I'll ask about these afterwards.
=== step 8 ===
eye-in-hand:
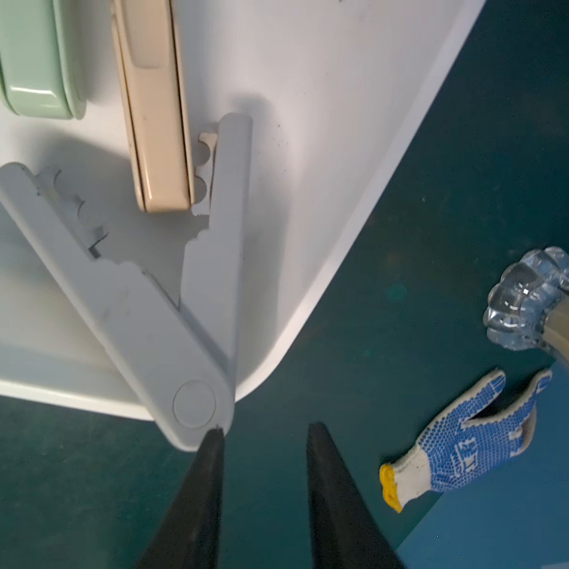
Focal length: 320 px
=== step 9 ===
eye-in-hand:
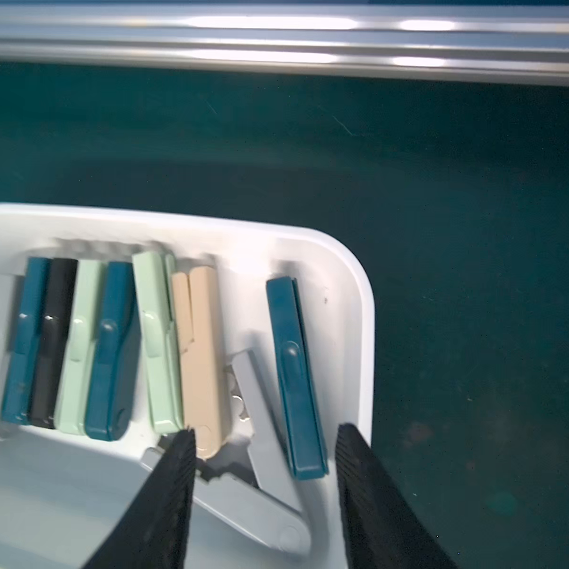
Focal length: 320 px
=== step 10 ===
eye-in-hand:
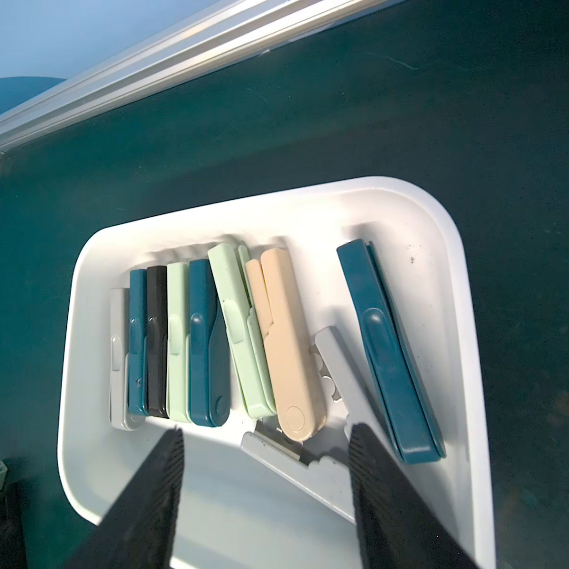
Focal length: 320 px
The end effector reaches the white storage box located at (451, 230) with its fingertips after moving 4.0 in right, 1.3 in up and 4.0 in forward.
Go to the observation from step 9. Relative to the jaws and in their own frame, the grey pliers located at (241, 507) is 0.5 in left, 6.6 in down and 3.2 in forward.
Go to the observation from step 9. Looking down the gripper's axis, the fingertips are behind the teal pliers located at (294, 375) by 4.9 in.
